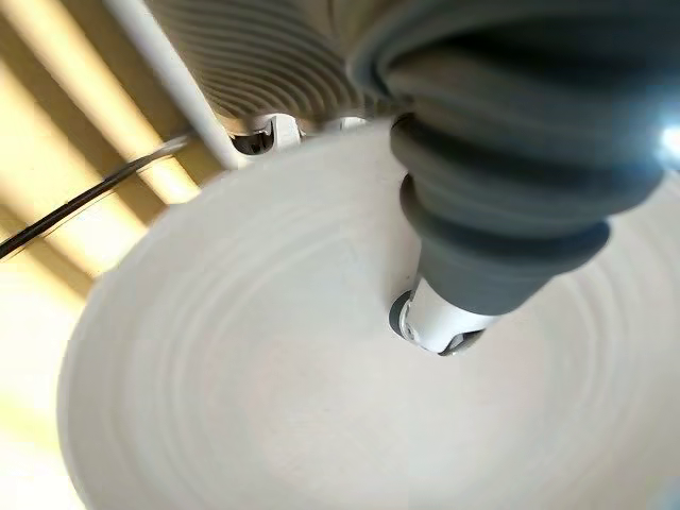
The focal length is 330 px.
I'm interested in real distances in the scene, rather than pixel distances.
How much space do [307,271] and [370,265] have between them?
22mm

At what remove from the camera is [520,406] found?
5.43 inches

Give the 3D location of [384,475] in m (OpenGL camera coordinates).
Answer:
(0.016, -0.086, -0.142)

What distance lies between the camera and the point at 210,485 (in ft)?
0.39

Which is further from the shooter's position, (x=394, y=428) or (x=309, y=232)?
(x=394, y=428)

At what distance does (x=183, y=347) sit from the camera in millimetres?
109

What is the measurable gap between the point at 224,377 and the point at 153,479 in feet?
0.12

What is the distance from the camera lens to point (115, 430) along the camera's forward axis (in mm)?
99

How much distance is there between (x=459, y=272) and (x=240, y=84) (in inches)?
3.24

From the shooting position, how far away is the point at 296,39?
0.08 meters

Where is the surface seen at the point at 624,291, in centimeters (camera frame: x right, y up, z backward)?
(9.9, -0.6, -12.0)

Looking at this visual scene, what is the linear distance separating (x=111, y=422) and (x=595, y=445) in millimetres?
180

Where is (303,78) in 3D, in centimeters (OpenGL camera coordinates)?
(-1.2, 5.4, -9.2)

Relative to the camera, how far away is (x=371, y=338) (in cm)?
12.6

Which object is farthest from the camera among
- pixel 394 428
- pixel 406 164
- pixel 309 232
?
pixel 394 428

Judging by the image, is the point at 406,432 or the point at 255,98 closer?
the point at 255,98

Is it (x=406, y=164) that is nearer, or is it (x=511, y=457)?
(x=406, y=164)

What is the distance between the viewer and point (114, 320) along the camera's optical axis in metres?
0.09

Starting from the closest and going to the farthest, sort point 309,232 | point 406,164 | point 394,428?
point 406,164
point 309,232
point 394,428

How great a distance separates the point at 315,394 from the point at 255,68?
112 mm

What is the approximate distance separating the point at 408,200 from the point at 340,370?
78 millimetres

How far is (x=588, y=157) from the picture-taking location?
0.168ft

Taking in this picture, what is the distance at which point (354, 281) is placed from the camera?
117 mm
